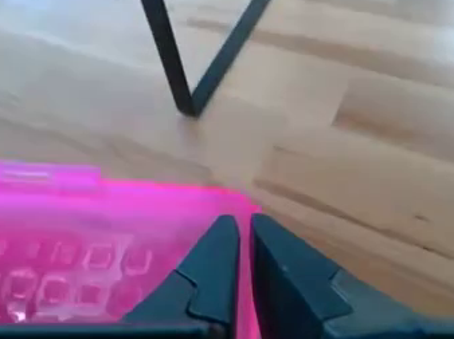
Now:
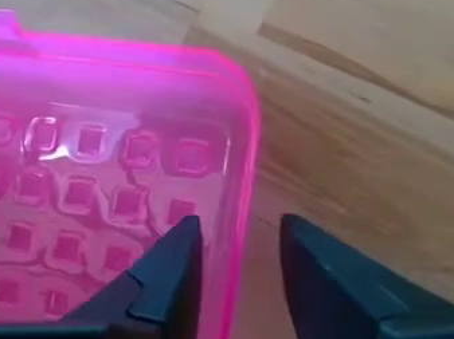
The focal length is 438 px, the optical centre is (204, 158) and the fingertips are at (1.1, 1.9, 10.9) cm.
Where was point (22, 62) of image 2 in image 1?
[93, 202]
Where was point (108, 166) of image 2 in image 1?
[147, 278]
